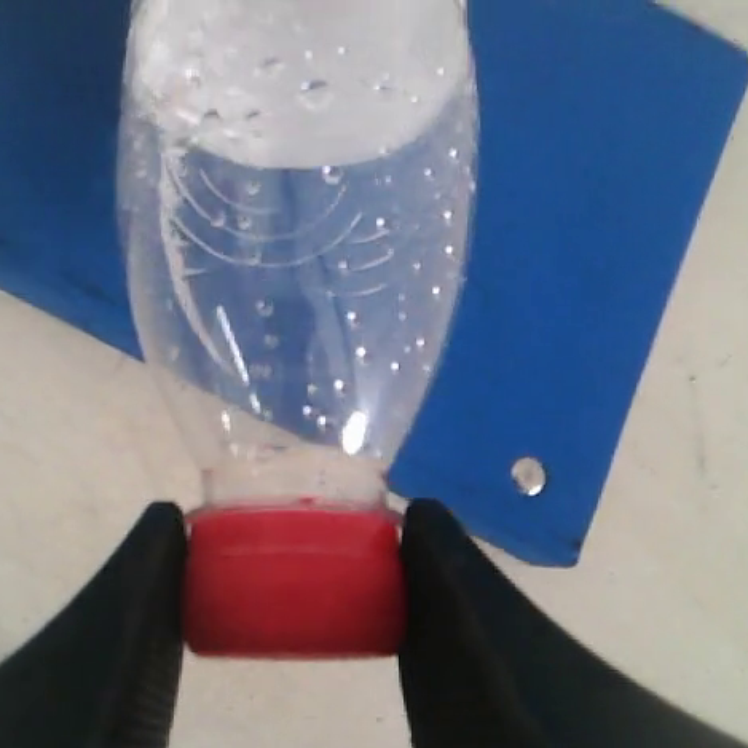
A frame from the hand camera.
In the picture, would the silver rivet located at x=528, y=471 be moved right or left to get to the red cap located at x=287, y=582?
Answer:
left
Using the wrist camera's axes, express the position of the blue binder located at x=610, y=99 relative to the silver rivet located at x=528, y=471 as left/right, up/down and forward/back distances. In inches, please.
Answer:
right 1.1 inches, then up 3.7 inches, then forward 1.0 inches
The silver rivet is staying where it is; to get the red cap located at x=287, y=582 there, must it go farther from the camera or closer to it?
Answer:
farther
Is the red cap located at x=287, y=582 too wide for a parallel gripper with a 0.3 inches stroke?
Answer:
yep
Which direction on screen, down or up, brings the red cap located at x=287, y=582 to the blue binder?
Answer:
up
